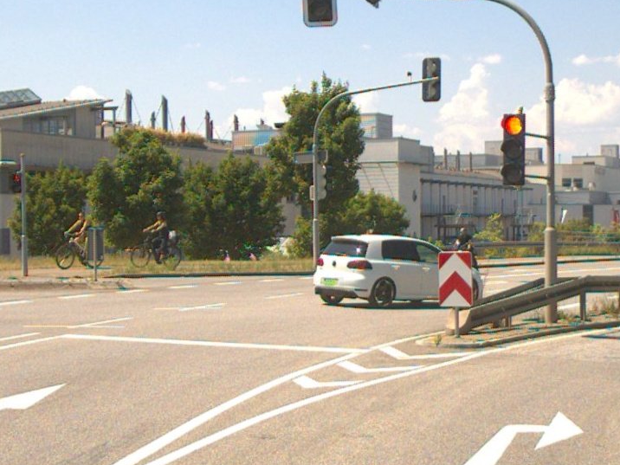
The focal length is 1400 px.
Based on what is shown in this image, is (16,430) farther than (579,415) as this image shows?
No

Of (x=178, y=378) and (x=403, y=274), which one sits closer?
(x=178, y=378)

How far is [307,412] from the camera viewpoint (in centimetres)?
1210

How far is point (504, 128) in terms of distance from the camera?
23.1 metres

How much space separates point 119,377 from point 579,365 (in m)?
6.14

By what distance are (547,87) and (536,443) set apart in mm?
14796

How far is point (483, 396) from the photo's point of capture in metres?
13.8

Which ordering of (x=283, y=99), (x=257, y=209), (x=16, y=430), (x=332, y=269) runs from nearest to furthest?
(x=16, y=430) < (x=332, y=269) < (x=283, y=99) < (x=257, y=209)

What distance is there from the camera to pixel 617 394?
14.4 meters

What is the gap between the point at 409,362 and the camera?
1695 cm

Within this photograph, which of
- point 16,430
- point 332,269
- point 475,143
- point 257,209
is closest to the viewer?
point 16,430

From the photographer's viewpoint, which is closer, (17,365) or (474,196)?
(17,365)

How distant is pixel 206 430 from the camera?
10.9 m

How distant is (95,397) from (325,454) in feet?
11.6

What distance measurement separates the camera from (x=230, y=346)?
18445 millimetres

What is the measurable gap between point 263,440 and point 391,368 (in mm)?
5969

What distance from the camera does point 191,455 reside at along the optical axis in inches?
380

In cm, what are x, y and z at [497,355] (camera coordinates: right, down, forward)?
(247, 154, 1826)

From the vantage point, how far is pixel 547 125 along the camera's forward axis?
24.7 meters

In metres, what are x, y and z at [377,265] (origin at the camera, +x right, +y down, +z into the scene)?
(1.41, 0.65, 29.08)

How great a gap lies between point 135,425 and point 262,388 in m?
3.16

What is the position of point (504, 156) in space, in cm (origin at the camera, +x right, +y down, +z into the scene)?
(320, -119, 2294)

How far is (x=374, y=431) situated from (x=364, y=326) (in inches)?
465
